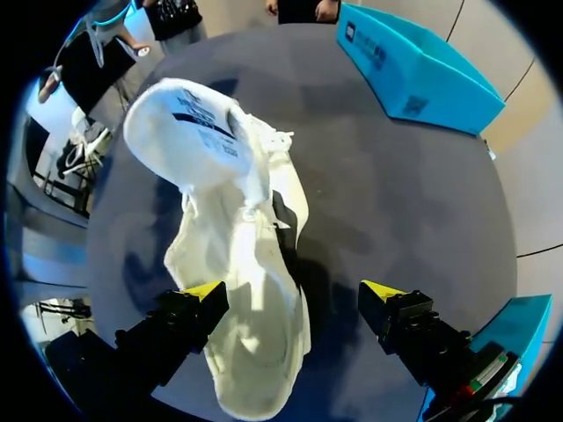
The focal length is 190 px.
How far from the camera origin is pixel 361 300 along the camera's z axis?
0.347ft

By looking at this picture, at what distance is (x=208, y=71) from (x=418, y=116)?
46.5 centimetres

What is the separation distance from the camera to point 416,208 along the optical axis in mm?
212

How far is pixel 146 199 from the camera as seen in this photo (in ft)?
0.73

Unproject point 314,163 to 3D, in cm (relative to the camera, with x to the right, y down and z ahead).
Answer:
(2.6, -6.7, 23.0)

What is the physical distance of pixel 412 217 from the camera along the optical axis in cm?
20.9

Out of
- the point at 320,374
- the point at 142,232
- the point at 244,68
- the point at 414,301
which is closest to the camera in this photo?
the point at 414,301

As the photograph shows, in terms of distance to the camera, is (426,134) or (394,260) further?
(426,134)

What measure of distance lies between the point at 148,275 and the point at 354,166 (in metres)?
0.33

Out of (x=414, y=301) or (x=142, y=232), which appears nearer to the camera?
(x=414, y=301)

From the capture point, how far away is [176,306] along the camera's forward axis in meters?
0.06

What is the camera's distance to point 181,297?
71 millimetres

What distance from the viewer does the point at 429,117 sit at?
23.4 cm

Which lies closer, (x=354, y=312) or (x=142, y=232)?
(x=354, y=312)

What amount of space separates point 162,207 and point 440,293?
0.41m

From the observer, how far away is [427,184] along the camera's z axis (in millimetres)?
221

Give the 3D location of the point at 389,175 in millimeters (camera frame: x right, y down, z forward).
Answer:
(130, -56, 225)

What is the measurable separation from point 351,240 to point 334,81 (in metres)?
0.30

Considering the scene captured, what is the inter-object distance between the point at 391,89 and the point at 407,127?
0.237 feet

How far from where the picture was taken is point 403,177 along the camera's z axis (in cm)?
22.4

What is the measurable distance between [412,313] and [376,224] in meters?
0.16

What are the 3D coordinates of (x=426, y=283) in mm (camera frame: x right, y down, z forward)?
(172, 88, 185)

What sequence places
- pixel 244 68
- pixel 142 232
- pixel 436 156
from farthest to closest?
1. pixel 244 68
2. pixel 436 156
3. pixel 142 232
